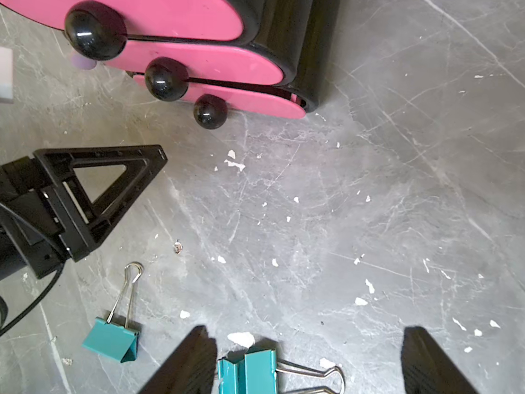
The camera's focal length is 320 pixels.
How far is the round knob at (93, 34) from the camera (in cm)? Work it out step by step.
Physical size ≈ 3.0 cm
Opposite edges: (83, 55), (108, 6)
Size in the image = √((108 − 83)² + (55 − 6)²) = 55 px
Depth = focal length × physical size / size in the image = 320 × 3.0 / 55 = 17.5 cm
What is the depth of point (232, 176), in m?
0.318
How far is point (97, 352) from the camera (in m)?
0.305
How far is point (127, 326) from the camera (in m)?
0.319
